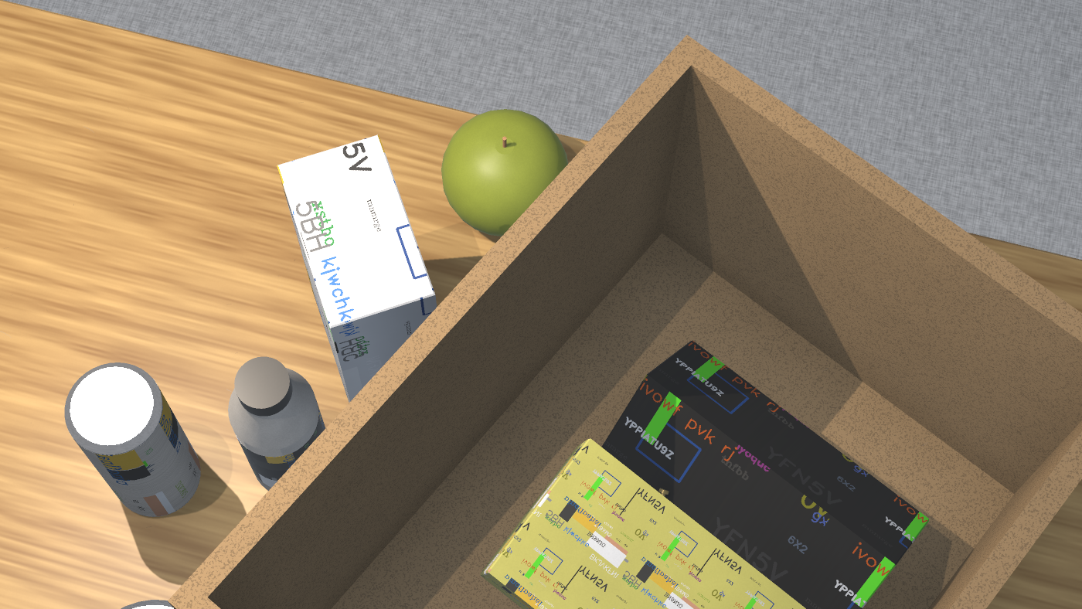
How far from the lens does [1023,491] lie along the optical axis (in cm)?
100.3

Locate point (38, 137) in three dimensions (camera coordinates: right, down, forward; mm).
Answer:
(-332, -110, 1180)

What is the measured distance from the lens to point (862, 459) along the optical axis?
1099 millimetres

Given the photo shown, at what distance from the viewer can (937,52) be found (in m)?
2.024

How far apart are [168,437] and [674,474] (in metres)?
0.288

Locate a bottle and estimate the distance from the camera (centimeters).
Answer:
[273,416], 98.2 centimeters

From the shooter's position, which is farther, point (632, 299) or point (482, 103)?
point (482, 103)

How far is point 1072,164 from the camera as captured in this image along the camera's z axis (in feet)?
6.470

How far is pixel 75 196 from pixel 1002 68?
3.945 ft

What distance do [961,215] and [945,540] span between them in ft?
3.034

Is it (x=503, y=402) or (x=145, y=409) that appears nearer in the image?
(x=145, y=409)

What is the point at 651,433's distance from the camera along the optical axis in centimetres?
102.8

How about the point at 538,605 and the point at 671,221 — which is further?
the point at 671,221

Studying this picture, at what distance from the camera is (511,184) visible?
1.094m

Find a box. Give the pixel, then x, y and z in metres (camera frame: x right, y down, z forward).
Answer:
(763, 482), at (0.125, 0.100, 1.002)

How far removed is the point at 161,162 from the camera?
1174 millimetres

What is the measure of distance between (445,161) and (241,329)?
0.167 m

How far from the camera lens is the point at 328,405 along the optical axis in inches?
43.77

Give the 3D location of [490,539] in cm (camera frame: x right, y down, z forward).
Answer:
(-3.1, 14.2, 107.7)
